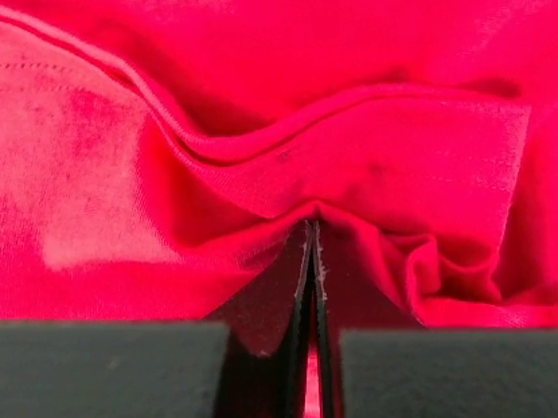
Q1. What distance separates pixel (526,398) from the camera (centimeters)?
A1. 3.1 cm

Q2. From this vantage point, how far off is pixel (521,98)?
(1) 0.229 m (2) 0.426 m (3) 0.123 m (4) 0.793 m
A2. 3

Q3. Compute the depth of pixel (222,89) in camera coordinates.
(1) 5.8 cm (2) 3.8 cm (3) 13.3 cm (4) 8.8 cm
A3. 3

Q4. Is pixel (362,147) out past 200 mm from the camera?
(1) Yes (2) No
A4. 2

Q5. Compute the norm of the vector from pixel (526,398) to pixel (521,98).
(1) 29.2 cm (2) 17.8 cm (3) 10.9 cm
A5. 3

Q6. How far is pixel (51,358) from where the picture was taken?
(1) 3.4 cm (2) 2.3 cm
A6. 1

